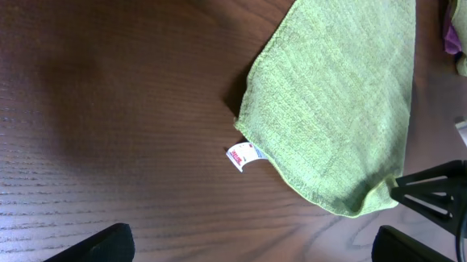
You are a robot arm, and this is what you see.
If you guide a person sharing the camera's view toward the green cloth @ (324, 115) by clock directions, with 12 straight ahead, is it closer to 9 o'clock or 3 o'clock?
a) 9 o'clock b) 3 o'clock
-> b) 3 o'clock
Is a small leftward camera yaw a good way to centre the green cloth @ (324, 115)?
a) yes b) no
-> b) no
